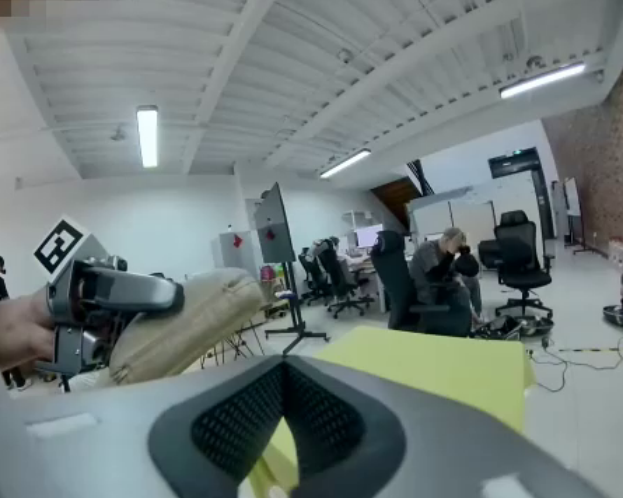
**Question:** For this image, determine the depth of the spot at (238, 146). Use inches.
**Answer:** 122 inches

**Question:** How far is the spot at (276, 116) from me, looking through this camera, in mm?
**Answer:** 2582 millimeters

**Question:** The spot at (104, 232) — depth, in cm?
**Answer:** 222 centimeters

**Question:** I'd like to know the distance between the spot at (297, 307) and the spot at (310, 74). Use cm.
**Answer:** 256 centimeters

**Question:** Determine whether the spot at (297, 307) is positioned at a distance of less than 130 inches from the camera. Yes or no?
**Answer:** Yes

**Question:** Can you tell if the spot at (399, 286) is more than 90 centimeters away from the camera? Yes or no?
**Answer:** Yes

